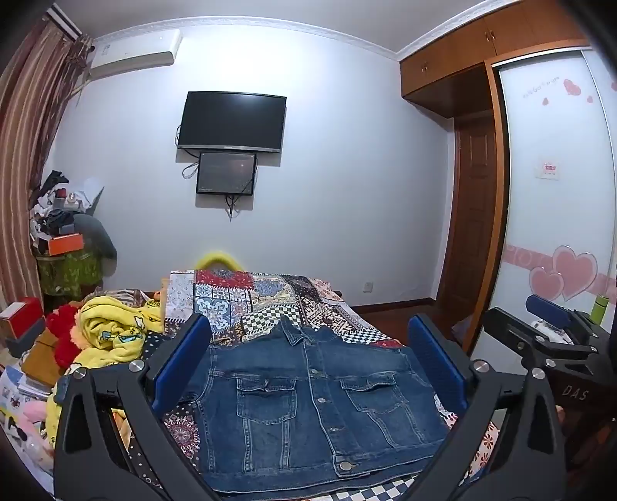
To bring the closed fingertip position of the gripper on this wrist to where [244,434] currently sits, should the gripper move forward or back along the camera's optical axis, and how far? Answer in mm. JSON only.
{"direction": "forward", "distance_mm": 157}

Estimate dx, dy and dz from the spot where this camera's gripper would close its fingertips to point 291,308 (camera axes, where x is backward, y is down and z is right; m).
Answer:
(-0.682, 0.176, -0.063)

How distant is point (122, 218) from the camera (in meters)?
1.33

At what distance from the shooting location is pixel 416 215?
2080 mm

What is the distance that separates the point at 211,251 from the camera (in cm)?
160.2

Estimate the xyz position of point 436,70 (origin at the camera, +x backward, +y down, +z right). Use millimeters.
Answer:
(-1265, -1405, 1003)

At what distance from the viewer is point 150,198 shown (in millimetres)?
1384

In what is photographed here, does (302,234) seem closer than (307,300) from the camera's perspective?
No

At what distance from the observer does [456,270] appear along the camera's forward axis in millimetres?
2002

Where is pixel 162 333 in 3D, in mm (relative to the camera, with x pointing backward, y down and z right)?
(-614, 274, -470)

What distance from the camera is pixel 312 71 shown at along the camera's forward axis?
152.0 cm

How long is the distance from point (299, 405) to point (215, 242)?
1.42 m

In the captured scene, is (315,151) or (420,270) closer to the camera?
(315,151)

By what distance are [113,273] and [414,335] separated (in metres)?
2.04

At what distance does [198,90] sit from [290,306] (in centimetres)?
163.3

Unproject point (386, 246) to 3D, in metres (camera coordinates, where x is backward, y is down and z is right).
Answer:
(-2.046, -0.016, 0.690)

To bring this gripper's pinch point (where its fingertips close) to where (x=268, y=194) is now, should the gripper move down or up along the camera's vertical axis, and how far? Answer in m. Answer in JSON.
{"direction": "up", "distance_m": 0.420}

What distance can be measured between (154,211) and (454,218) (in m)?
2.64

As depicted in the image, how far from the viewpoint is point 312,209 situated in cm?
176.6

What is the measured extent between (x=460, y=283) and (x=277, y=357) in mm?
2097

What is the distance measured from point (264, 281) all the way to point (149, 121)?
147.5 cm

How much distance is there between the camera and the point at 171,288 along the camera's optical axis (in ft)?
2.42

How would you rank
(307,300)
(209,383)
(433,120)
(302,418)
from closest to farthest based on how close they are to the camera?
1. (302,418)
2. (209,383)
3. (307,300)
4. (433,120)

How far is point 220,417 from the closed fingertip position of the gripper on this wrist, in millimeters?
372

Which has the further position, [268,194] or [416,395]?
[268,194]

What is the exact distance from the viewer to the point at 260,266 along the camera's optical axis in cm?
174.0

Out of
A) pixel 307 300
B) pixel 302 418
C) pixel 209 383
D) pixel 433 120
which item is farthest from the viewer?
pixel 433 120
